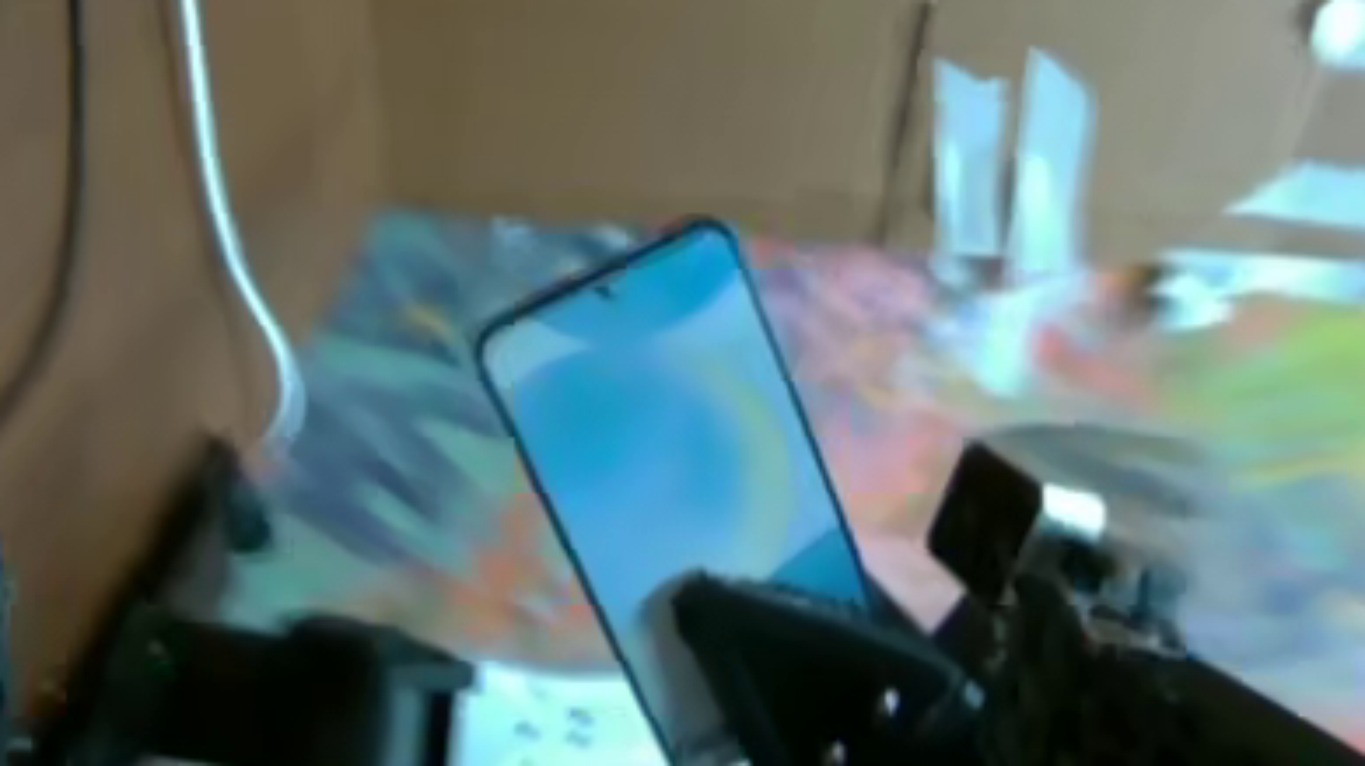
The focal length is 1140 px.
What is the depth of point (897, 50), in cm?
91.6
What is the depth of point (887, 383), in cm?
108.5
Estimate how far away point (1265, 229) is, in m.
0.961
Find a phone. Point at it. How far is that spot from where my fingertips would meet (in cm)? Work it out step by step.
Where the fingertips would meet: pixel (506, 631), depth ≈ 9.5 cm
Phone: pixel (635, 369), depth ≈ 30.1 cm
Forward = object depth - fingertip depth = 30.1 - 9.5 = 20.6 cm
Right of the fingertips ≈ 3.2 cm
Down from the fingertips ≈ 0.3 cm
Distance = sqrt(forward^2 + right^2 + down^2) = sqrt(20.6^2 + 3.2^2 + 0.3^2) = 20.8 cm
